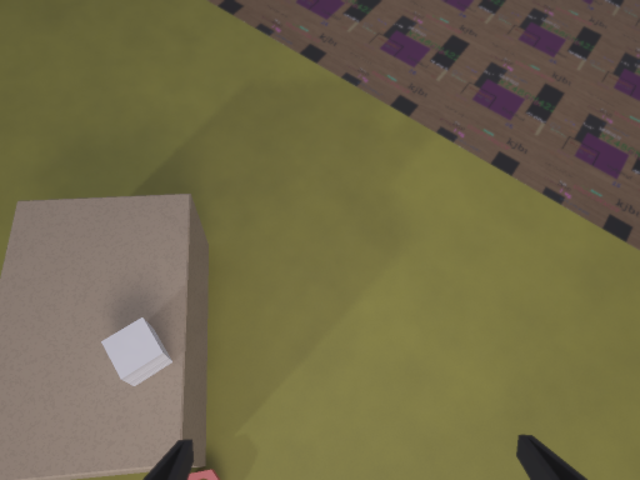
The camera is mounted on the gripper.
Which is further into the scene, the cube at (136, 351) or the surface at (26, 275)? Tell me briefly. Answer: Farther: the surface at (26, 275)
Please tell me the depth of the box at (83, 301) as seen from the camera. Tell me briefly. Answer: 0.22 m.
The surface at (151, 38) vs the surface at (396, 394): is the first one nearer the camera? Return a boolean. Answer: False
